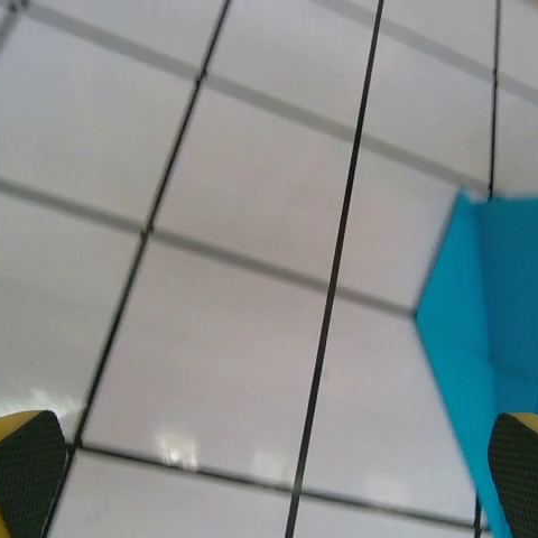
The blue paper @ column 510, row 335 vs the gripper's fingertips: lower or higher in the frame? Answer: The blue paper @ column 510, row 335 is higher in the frame.
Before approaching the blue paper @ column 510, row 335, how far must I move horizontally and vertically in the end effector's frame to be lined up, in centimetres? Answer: It's 13.3 centimeters right and 7.1 centimeters down.
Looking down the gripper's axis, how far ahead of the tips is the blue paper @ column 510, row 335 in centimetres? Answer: Around 13.9 centimeters forward.
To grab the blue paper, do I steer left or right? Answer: Right for the blue paper.
